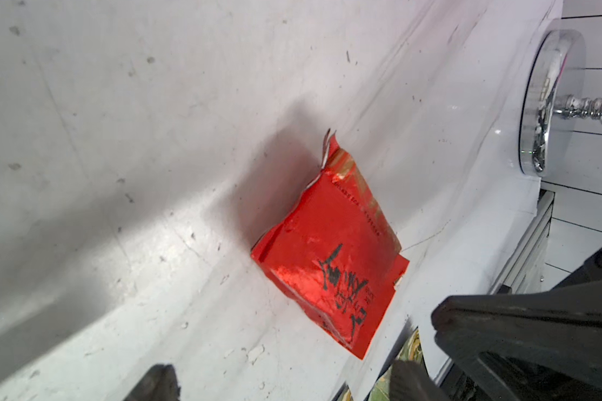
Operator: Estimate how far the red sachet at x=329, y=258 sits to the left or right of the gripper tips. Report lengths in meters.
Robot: 0.020 m right
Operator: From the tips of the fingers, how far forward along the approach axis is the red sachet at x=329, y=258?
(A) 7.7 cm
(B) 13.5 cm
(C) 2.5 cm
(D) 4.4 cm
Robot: D
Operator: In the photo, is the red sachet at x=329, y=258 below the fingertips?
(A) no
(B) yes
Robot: A
